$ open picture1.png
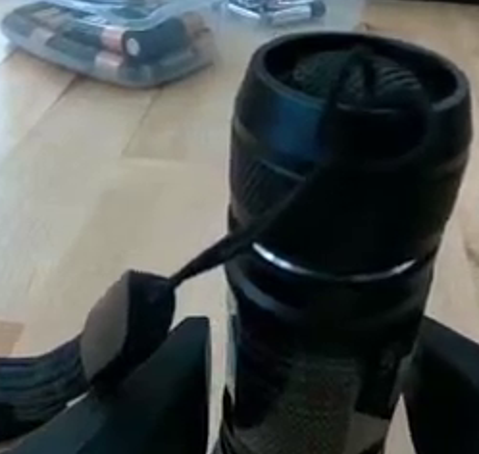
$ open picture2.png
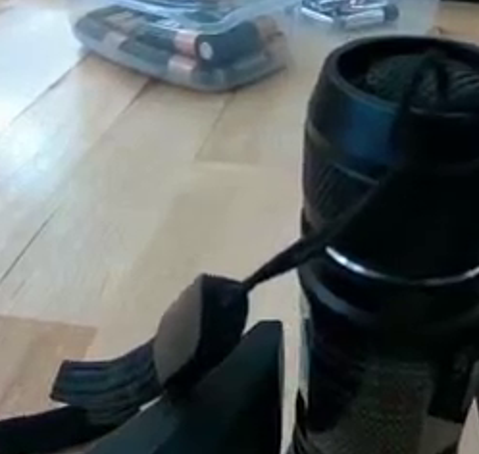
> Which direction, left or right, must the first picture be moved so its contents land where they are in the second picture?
Right
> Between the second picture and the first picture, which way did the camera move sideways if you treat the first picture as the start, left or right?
Left
